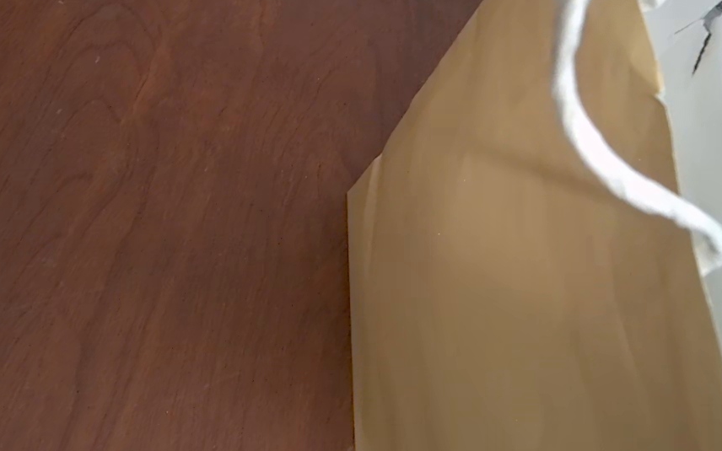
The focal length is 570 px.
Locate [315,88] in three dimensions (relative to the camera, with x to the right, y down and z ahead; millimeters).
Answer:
(-32, -96, 416)

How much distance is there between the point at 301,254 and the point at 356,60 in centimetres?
15.6

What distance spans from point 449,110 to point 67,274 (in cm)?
22.0

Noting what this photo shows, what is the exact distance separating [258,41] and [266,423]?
0.792 ft

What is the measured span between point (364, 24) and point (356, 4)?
0.020 m

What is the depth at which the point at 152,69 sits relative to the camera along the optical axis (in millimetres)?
379

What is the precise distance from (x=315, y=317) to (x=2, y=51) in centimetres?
23.9

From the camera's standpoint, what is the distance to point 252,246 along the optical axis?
36.2 centimetres

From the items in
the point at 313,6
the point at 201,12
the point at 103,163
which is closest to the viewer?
the point at 103,163

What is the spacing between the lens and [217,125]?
0.380 metres

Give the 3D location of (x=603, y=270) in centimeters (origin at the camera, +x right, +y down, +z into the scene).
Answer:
(6.8, 1.1, 15.5)

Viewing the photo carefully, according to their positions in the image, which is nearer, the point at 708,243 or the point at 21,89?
the point at 708,243

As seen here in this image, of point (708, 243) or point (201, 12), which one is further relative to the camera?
point (201, 12)

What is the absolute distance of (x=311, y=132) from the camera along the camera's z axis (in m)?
0.401

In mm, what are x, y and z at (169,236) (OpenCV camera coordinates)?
(-109, 4, 348)

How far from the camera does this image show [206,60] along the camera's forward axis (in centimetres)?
39.4

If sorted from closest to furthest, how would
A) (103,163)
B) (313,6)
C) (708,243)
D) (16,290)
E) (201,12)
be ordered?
(708,243), (16,290), (103,163), (201,12), (313,6)

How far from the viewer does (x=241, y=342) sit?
0.342 metres

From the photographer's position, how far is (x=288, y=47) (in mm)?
419

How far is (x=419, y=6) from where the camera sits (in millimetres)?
477

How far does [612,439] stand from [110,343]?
0.260 m

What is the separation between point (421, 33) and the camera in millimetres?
468
